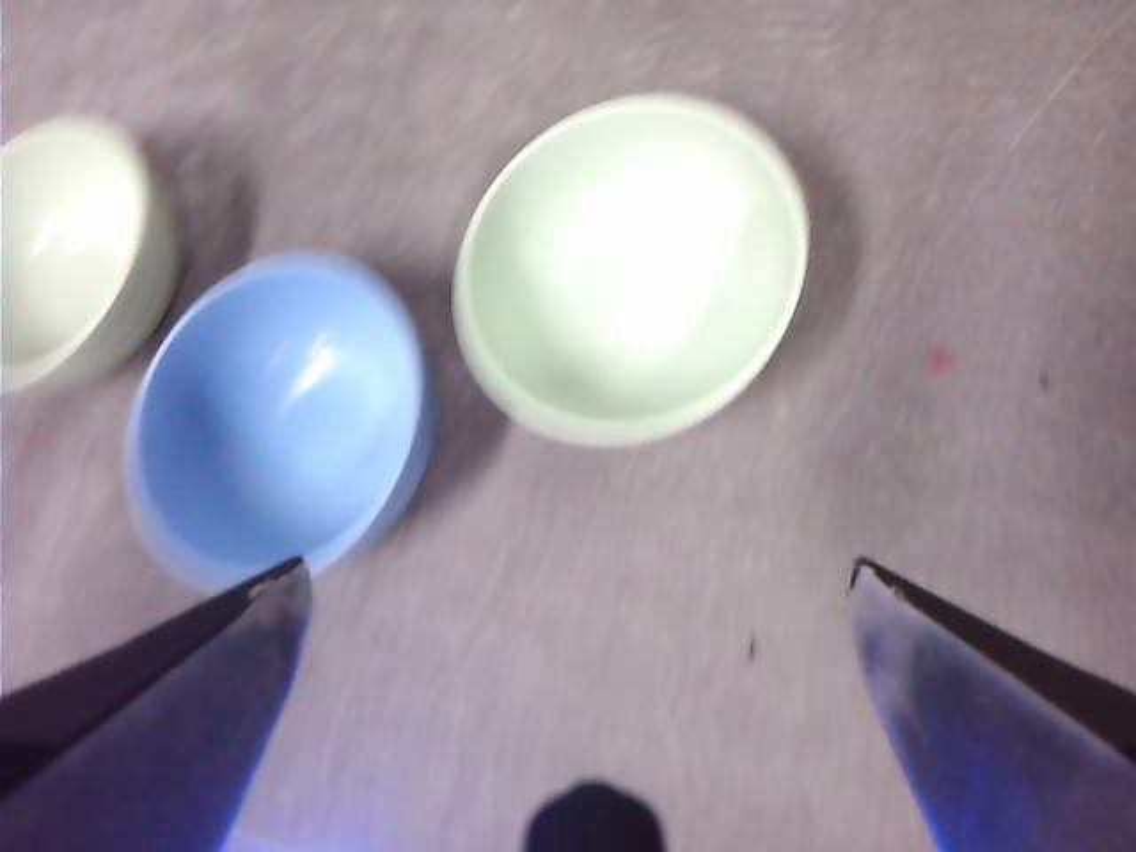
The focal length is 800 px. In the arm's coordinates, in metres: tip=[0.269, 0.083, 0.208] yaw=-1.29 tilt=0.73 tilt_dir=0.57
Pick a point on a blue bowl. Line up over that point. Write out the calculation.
Blue bowl: pixel (277, 414)
Spot straight below the gripper: (703, 645)
Offset right in the picture: about -0.201 m
Offset up in the picture: about 0.109 m
Picture right, in the arm's axes = (cos(yaw), sin(yaw)) = (cos(-1.29), sin(-1.29)) = (0.277, -0.961)
Picture up, in the arm's axes = (-sin(yaw), cos(yaw)) = (0.961, 0.277)
Move = offset right * picture right + offset up * picture up = -0.201 * (0.277, -0.961) + 0.109 * (0.961, 0.277) = (0.049, 0.223) m
Target = tip + move = (0.269, 0.083) + (0.049, 0.223) = (0.318, 0.306) m
Distance to move = sqrt(0.049^2 + 0.223^2) = 0.228 m
Lined up to begin with (within 0.02 m)? 0.228 >= 0.02, so no
